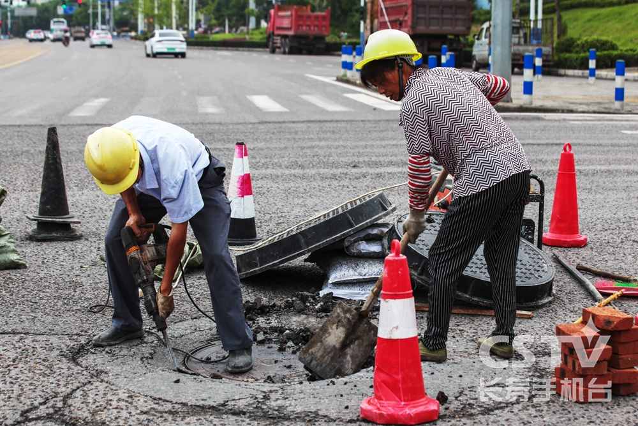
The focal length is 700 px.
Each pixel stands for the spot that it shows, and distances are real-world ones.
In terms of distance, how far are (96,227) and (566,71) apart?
24558 millimetres

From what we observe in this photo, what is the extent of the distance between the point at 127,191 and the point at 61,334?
1.08m

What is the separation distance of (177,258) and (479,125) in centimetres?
156

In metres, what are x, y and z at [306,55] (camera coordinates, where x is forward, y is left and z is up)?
(42.88, 0.76, 9.58)

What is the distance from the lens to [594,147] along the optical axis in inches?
416

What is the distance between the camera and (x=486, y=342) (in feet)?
12.1

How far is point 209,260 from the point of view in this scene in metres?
3.56

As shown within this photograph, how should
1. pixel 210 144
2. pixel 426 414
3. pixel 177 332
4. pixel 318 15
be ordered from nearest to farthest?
pixel 426 414
pixel 177 332
pixel 210 144
pixel 318 15

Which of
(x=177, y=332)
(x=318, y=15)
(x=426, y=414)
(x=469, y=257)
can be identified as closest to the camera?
(x=426, y=414)

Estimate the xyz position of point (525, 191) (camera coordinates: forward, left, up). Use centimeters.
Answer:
(341, -100, 11)

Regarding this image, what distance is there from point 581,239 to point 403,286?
359 centimetres

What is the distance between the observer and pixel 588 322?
123 inches

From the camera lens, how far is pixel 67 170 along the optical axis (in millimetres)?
8930

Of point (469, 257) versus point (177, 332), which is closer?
point (469, 257)

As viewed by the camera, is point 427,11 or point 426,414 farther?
point 427,11

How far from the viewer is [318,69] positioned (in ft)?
93.9

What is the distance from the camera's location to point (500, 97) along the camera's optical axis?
12.2ft

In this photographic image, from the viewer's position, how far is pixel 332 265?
488cm

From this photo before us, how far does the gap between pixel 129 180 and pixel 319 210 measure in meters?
3.81

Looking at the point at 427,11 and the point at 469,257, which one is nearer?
the point at 469,257

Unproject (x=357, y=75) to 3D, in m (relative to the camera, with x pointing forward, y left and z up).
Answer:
(24.56, -1.35, 4.82)

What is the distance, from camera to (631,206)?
7.20 m

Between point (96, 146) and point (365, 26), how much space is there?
1176 inches
